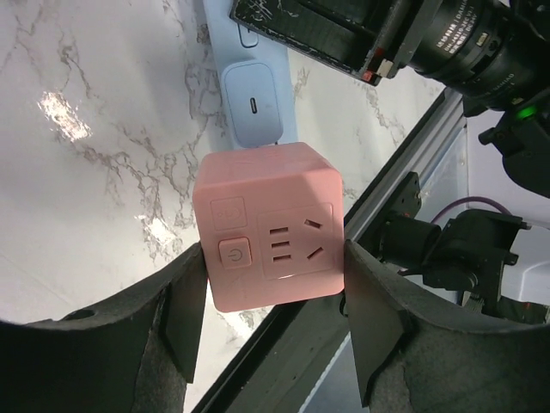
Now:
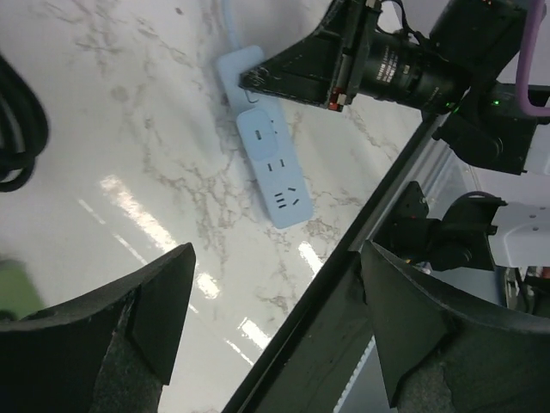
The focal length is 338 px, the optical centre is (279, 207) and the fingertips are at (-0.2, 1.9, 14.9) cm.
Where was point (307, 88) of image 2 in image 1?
[336, 40]
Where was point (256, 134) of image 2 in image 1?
[251, 103]
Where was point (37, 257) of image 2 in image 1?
out of view
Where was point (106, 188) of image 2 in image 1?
out of view
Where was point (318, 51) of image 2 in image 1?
out of view
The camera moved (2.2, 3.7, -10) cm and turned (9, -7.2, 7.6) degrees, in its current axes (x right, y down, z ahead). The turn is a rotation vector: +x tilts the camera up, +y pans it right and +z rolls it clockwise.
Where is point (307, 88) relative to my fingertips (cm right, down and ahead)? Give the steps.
In image 1: (336, 40)
Lens distortion: small
With the camera's turn undone = (336, 40) rotated by (-9, 7.2, -7.6) degrees = (357, 90)
Parallax in x = 357 - 307 = 50 px
Pixels from centre = 357 - 279 = 78 px
Depth = (focal length × move right - pixels from centre × move ahead) / parallax = (338 × 2.2 - 78 × (-10)) / 50 = (743.6 - (-780)) / 50 = 1523.6 / 50 = 30.5 cm
Right of the camera = (x - centre x) × depth / focal length = (307 - 279) × 30.5 / 338 = 2.5 cm
Down from the camera = (y - centre y) × depth / focal length = (88 - 207) × 30.5 / 338 = -10.7 cm
From the fingertips = (right, down, depth) - fingertips = (2.5, -10.7, 30.5) - (-0.2, 1.9, 14.9) = (2.7, -12.6, 15.6) cm
Between the fingers? no
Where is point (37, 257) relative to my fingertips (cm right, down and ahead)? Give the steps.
In image 1: out of view, so can't triangulate
Estimated depth ≈ 23.6 cm
Right of the camera ≈ -17.2 cm
Down from the camera ≈ 3.5 cm
From the fingertips = (right, down, depth) - fingertips = (-17.2, 3.5, 23.6) - (-0.2, 1.9, 14.9) = (-17.0, 1.6, 8.7) cm
Between the fingers? no
